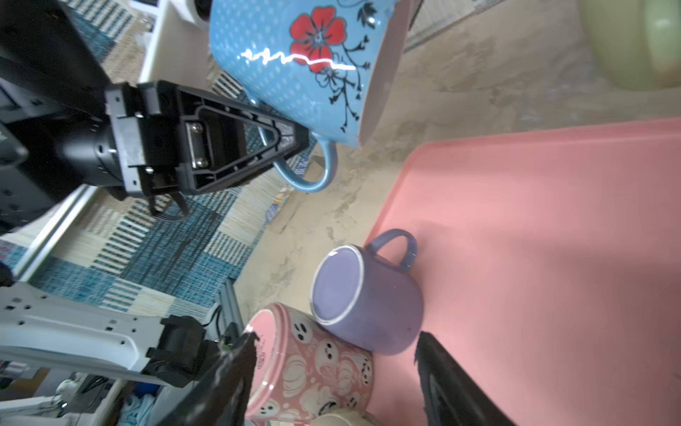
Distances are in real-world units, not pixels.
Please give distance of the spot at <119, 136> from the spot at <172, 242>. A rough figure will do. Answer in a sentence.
Going straight from the spot at <119, 136> to the spot at <172, 242> covers 627 millimeters.
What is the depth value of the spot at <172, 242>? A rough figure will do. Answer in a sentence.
From the lens, the spot at <172, 242> is about 666 millimeters away.
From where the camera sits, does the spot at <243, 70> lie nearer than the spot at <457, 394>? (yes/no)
No.
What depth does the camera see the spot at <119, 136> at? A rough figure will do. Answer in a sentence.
The spot at <119, 136> is at a depth of 145 millimeters.
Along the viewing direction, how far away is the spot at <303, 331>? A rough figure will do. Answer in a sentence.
The spot at <303, 331> has a depth from the camera of 214 millimeters.
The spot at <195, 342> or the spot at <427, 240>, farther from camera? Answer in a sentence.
Depth comparison of the spot at <195, 342> and the spot at <427, 240>: the farther is the spot at <195, 342>.
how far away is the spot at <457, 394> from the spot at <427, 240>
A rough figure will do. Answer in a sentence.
The straight-line distance between the spot at <427, 240> and the spot at <457, 394> is 227 millimeters.
